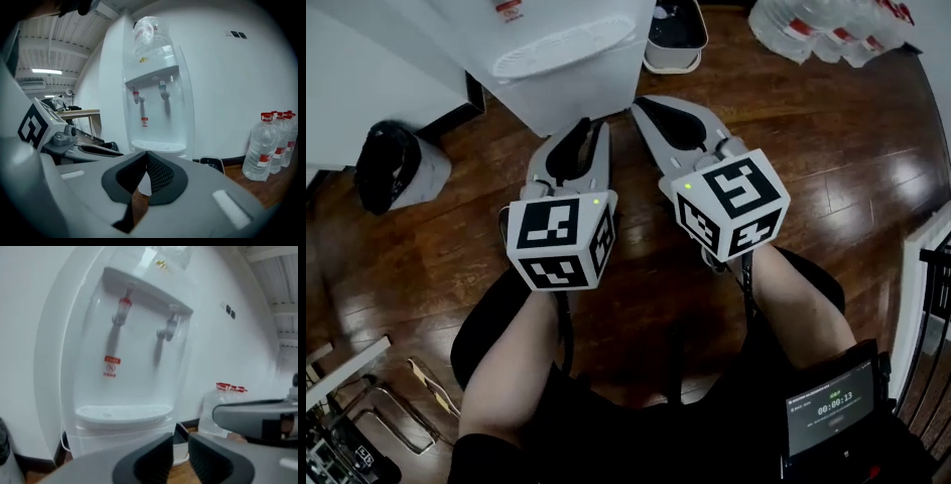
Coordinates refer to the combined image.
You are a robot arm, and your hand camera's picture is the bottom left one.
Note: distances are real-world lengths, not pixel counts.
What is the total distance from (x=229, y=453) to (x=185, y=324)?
0.978 ft

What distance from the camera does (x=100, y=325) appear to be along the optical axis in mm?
213

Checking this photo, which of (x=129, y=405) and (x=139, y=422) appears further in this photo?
(x=129, y=405)

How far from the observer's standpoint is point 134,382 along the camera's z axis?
25.6 centimetres

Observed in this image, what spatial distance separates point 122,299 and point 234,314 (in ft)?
4.582

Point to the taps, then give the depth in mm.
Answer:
[121,315], 189 mm

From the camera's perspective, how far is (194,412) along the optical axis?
834 millimetres

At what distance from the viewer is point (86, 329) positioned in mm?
194

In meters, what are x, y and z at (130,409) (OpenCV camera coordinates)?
(-0.047, 0.105, 0.238)

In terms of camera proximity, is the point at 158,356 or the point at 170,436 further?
the point at 158,356

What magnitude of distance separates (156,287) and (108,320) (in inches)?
4.90

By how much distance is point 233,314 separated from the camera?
0.945 meters

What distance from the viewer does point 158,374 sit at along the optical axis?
27.7cm

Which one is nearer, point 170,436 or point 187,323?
point 170,436

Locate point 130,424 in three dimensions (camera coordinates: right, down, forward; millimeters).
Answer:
(-42, 119, 198)

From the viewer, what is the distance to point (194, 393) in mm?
823

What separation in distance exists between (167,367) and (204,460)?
0.239m

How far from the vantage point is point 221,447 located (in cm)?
5.1
